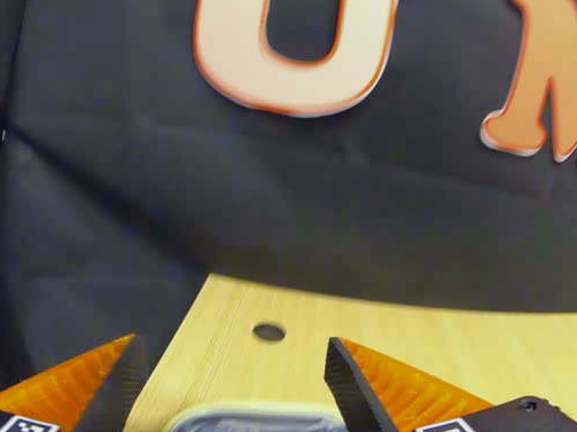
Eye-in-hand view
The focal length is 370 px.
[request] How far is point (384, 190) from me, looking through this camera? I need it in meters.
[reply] Approx. 0.595 meters.
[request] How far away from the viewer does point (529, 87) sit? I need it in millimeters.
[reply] Approx. 466 millimeters.
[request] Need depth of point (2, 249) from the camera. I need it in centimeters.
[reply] Approx. 56.1 centimeters.
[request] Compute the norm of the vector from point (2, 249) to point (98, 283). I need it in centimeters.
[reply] Approx. 21.7 centimeters.
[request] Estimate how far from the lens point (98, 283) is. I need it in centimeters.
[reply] Approx. 67.1 centimeters.
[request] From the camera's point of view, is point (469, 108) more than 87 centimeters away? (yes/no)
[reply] No.
